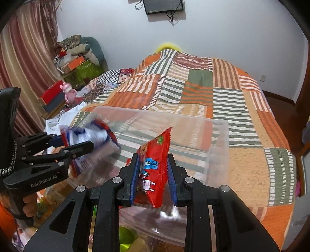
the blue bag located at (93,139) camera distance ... 0.173 meters
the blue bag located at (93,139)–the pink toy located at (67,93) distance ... 0.958 meters
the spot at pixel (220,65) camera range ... 0.447 meters
